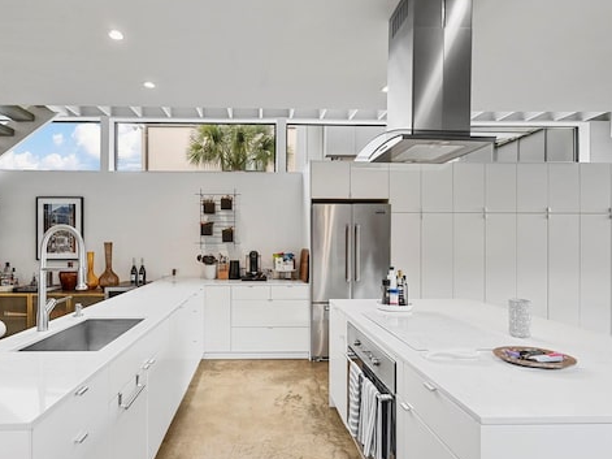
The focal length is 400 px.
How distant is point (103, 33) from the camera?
7.69 feet

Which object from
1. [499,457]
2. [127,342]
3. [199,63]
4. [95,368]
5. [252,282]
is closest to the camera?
[499,457]

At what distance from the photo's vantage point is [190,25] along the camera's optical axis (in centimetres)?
231

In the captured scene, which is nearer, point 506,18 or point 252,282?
point 506,18

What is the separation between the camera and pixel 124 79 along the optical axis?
307cm

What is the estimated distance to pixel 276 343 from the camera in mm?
4560

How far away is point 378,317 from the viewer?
2457mm

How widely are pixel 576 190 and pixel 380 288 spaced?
2.65m

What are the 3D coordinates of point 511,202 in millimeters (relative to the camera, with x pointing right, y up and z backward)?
(2363, 309, -5024)

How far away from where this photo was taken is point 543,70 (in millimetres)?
3223

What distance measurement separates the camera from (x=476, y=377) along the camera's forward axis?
1.43 metres

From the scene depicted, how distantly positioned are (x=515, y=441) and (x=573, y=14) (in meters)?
2.32

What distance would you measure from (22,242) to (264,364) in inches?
136

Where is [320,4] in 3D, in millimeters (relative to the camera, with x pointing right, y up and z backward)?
(64, 1168, -2167)

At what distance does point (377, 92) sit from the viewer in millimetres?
3597

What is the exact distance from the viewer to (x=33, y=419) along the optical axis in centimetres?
97

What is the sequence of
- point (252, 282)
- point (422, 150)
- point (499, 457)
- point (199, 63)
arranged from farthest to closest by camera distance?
point (252, 282) → point (199, 63) → point (422, 150) → point (499, 457)

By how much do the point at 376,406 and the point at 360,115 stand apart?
14.4 feet

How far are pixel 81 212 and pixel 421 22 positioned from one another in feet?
15.0

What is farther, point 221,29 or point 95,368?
point 221,29

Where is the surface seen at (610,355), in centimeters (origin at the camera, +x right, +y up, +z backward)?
(121, -51, -175)

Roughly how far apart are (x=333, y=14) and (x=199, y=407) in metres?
2.94

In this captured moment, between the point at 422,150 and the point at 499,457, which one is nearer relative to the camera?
the point at 499,457
